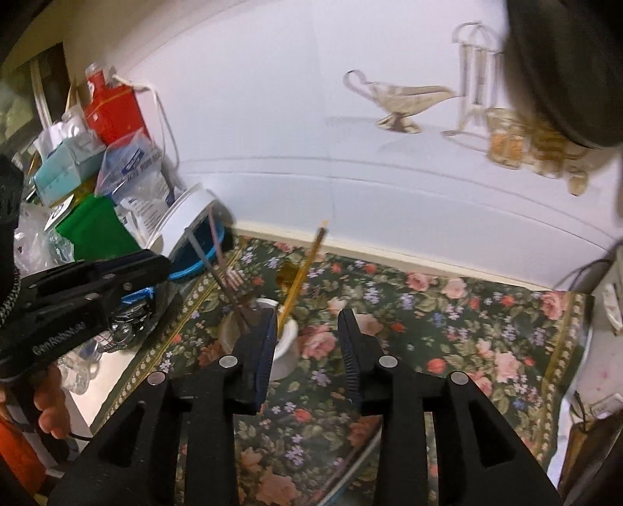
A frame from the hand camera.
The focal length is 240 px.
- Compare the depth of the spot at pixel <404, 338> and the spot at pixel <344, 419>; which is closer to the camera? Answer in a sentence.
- In the comparison between the spot at pixel <404, 338> and the spot at pixel <344, 419>, the closer to the camera is the spot at pixel <344, 419>.
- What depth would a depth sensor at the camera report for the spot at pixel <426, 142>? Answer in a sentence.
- The spot at pixel <426, 142> has a depth from the camera of 247 millimeters.
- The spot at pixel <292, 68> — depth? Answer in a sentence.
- The spot at pixel <292, 68> lies at roughly 240 millimeters from the camera.
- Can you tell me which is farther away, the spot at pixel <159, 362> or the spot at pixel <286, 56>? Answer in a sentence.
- Between the spot at pixel <286, 56> and the spot at pixel <159, 362>, the one that lies farther from the camera is the spot at pixel <159, 362>.
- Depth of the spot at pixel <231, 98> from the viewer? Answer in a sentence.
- The spot at pixel <231, 98> is at a depth of 301 millimeters.
